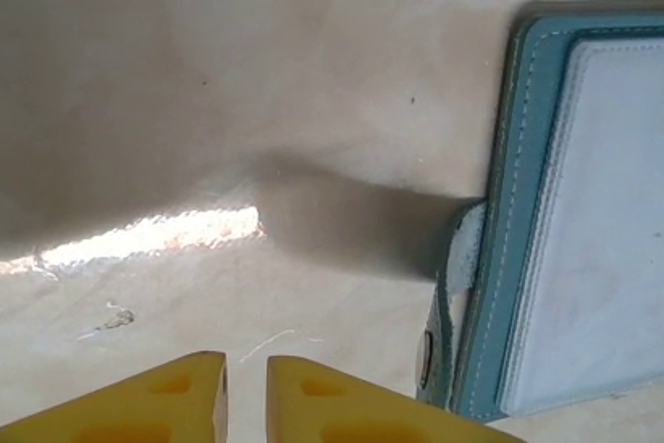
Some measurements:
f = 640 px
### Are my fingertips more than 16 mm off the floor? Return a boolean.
True

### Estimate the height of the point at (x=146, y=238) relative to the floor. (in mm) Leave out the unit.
0

